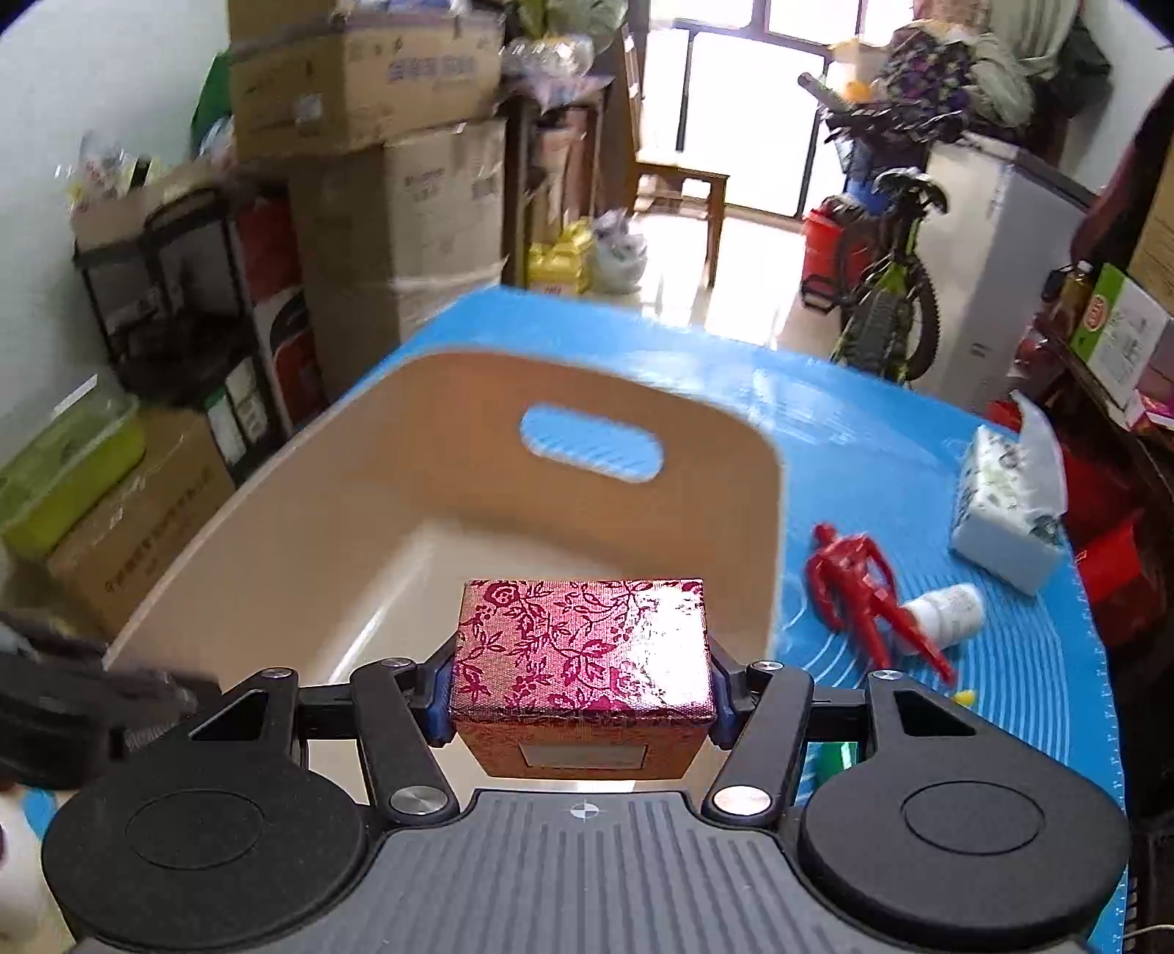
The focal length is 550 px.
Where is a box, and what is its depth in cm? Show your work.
Position in the image: (583, 646)
Opposite edges: (452, 679), (709, 679)
Size in the image = 709 - 452 = 257 px
Actual size: about 5.0 cm
Depth = focal length * actual size / size in the image = 550 * 5.0 / 257 = 10.7 cm
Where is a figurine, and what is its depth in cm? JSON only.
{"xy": [858, 588], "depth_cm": 29.9}
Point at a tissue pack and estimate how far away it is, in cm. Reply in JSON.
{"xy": [1004, 505], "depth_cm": 31.8}
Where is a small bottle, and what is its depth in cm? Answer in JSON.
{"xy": [946, 613], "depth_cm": 27.1}
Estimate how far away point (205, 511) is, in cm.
81.9
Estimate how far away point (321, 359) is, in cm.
102.3
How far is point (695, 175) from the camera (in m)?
1.55
